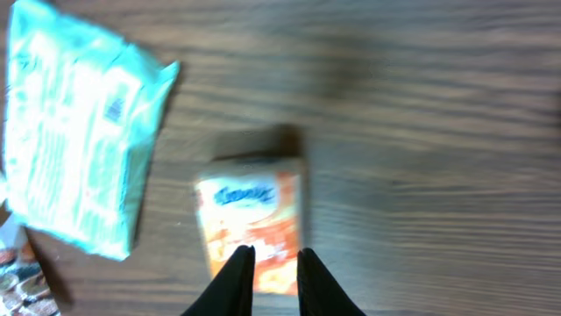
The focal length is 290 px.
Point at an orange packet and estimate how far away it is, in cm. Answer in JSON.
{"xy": [246, 189], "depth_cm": 13.1}
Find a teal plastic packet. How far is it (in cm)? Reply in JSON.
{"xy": [90, 84], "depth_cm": 13.3}
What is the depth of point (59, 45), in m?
0.13
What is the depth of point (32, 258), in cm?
20.5
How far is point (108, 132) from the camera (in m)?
0.14
